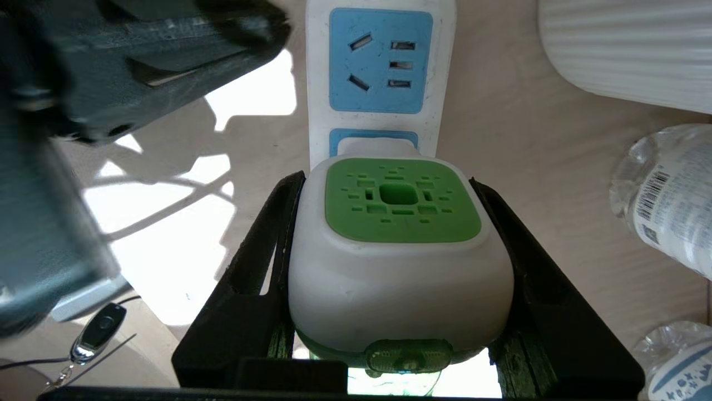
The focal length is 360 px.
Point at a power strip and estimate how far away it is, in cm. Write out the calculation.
Position in the image: (381, 67)
Opposite edges: (307, 84), (446, 84)
Size in pixels = 446 - 307 = 139 px
Actual size ≈ 5.4 cm
Distance from the camera = focal length · actual size / size in pixels = 360 · 5.4 / 139 = 14.0 cm
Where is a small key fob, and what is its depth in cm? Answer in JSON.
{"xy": [99, 332], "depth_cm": 38.9}
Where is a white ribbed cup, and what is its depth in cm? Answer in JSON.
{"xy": [628, 49], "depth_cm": 12.8}
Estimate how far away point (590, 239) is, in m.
0.237
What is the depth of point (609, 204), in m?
0.227
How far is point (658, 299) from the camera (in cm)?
26.4
